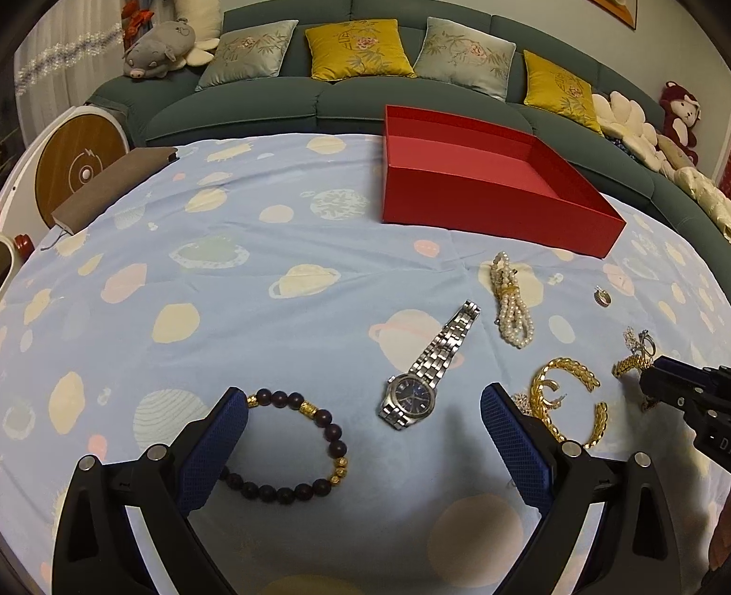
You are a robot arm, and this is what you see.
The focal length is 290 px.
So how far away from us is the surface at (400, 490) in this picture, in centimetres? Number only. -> 10.5
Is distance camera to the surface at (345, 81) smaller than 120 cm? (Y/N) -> Y
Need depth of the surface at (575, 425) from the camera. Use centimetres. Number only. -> 12.2
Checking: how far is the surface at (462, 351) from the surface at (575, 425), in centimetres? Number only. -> 8.4
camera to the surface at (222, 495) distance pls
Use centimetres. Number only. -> 9.5
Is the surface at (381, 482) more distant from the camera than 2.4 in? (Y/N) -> Y
